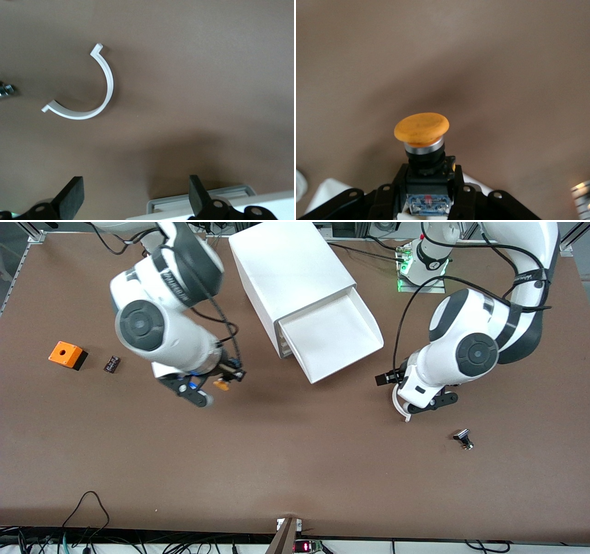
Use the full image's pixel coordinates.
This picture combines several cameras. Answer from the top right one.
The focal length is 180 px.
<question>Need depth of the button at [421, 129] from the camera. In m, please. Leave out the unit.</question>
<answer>0.125</answer>
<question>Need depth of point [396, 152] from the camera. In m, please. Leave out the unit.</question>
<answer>0.537</answer>
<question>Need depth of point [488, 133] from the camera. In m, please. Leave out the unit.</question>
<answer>0.514</answer>
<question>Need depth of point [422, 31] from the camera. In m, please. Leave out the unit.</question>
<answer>0.415</answer>
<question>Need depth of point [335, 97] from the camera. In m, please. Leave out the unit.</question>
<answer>0.471</answer>
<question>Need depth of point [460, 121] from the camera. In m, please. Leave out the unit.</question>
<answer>0.499</answer>
